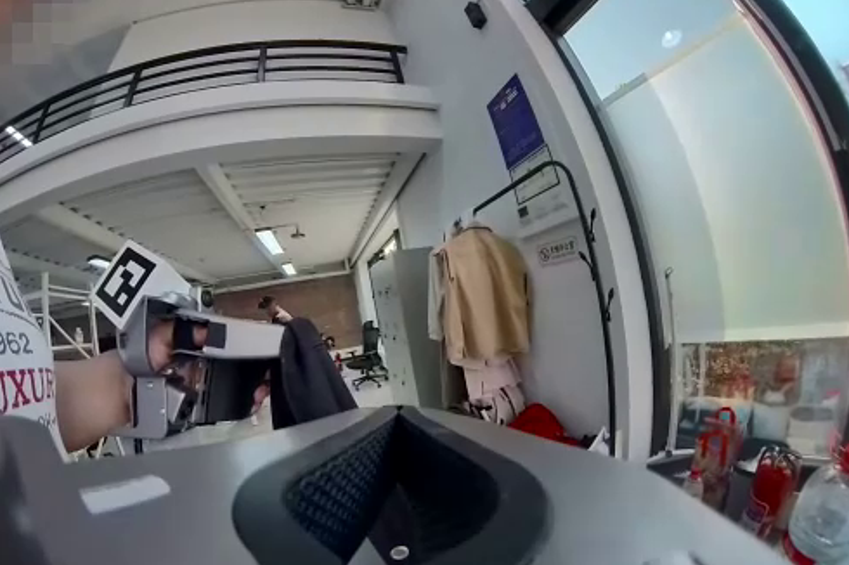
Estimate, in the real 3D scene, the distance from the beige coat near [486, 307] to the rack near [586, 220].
0.68m.
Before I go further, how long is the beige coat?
0.73m.
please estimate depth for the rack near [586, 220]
0.83m.
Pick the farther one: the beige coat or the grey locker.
The grey locker.
